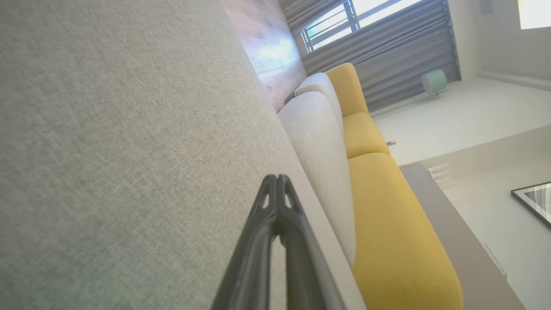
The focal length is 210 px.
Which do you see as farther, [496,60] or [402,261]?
[496,60]

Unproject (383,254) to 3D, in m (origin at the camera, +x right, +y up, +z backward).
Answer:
(0.437, -0.368, -0.841)

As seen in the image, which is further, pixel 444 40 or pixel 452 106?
pixel 444 40

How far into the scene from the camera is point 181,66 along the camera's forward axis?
0.600 ft

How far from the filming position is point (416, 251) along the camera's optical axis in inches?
31.35

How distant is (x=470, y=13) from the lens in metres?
2.547

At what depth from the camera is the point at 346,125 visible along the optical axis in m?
2.360

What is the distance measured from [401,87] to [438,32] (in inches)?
32.15

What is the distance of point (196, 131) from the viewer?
173 millimetres

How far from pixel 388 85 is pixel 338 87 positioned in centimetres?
118.9

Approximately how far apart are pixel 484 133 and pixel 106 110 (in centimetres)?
243.3

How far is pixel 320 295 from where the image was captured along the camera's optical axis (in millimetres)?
53

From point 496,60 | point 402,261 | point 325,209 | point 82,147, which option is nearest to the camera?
point 82,147

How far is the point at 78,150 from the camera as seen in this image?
0.101 m

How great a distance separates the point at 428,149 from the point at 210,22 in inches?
84.97

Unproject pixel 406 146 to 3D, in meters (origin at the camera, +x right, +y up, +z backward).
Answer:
(1.306, 0.179, -2.080)

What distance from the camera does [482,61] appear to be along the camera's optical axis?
2739mm

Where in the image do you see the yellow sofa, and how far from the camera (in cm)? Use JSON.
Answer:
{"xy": [387, 206], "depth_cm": 107.2}
